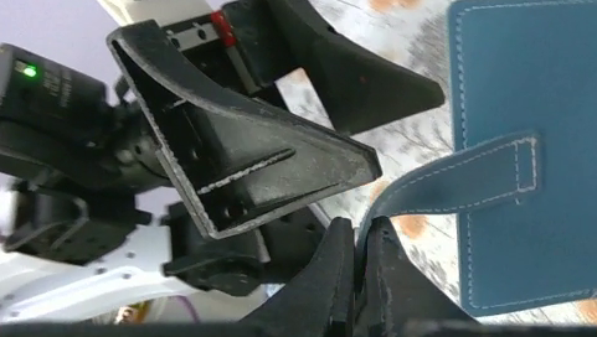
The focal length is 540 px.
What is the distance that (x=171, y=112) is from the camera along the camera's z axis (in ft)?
0.797

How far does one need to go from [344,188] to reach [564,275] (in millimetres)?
91

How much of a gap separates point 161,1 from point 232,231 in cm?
12.9

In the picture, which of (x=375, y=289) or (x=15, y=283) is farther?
(x=15, y=283)

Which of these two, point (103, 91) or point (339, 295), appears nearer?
point (339, 295)

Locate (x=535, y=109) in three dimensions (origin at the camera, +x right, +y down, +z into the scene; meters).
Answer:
(0.076, -0.019, 0.164)

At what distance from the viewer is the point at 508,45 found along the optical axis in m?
0.159

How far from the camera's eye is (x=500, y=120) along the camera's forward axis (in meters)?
0.164

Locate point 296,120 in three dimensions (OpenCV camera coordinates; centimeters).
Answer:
(0.0, -2.0, 22.7)

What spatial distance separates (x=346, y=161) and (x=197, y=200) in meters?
0.070

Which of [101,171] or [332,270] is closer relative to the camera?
[332,270]

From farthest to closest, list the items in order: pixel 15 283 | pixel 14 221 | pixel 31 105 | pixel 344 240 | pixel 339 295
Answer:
pixel 15 283 → pixel 14 221 → pixel 31 105 → pixel 344 240 → pixel 339 295

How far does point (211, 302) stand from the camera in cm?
72.4

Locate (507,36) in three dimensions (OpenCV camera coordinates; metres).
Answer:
(0.064, -0.041, 0.158)

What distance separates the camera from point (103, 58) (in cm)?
68.7

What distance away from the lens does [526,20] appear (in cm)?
15.9

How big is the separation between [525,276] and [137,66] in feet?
0.580

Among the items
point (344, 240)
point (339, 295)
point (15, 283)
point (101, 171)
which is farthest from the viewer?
point (15, 283)

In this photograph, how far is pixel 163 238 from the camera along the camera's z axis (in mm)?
476

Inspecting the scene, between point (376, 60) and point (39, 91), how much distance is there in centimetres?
17.9

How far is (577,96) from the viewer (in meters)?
0.165

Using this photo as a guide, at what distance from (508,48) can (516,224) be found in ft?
0.189

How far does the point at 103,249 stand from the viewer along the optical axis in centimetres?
39.0
